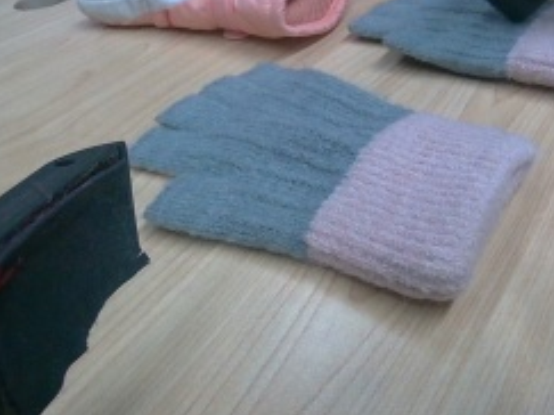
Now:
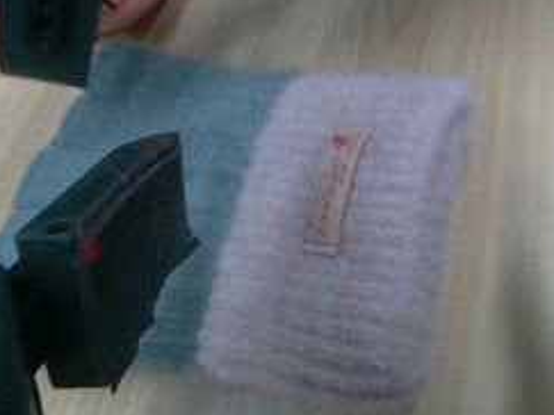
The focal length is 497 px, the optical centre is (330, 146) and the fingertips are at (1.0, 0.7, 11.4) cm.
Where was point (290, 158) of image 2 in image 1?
[396, 151]
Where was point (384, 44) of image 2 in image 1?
[485, 107]
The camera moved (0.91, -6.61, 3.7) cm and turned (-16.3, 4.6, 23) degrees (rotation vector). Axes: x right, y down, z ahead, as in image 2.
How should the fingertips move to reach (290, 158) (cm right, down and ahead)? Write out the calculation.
In image 1: (396, 151)
Lens distortion: small
With the camera's turn undone = (396, 151) rotated by (16.3, -4.6, -23) degrees = (326, -9)
Shift in y = -9 - 158 = -167 px
Pixels from centre = -9 - 146 = -155 px
Depth = (focal length · move down - pixels from centre · move ahead) / shift = (497 · (-6.61) - (-155) · 3.7) / (-167) = (-3285.17 - (-573.5)) / (-167) = -2711.67 / (-167) = 16.2 cm
Right of the camera = (x - centre x) · depth / focal length = (290 - 330) · 16.2 / 497 = -1.3 cm
Down from the camera = (y - centre y) · depth / focal length = (158 - 146) · 16.2 / 497 = 0.4 cm
From the fingertips = (right, down, depth) - fingertips = (-1.3, 0.4, 16.2) - (1.0, 0.7, 11.4) = (-2.3, -0.3, 4.8) cm
Would the fingertips close on that exact spot? no
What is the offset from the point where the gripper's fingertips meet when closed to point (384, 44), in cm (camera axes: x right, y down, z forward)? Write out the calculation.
In image 1: (485, 107)
Lens distortion: small
With the camera's turn undone = (485, 107) rotated by (16.3, -4.6, -23) degrees = (395, -92)
Shift in y = -92 - 44 = -136 px
Pixels from centre = -92 - 146 = -238 px
Depth = (focal length · move down - pixels from centre · move ahead) / shift = (497 · (-6.61) - (-238) · 3.7) / (-136) = (-3285.17 - (-880.6)) / (-136) = -2404.57 / (-136) = 17.7 cm
Right of the camera = (x - centre x) · depth / focal length = (384 - 330) · 17.7 / 497 = 1.9 cm
Down from the camera = (y - centre y) · depth / focal length = (44 - 146) · 17.7 / 497 = -3.6 cm
From the fingertips = (right, down, depth) - fingertips = (1.9, -3.6, 17.7) - (1.0, 0.7, 11.4) = (0.9, -4.3, 6.3) cm
Would the fingertips close on that exact spot? no
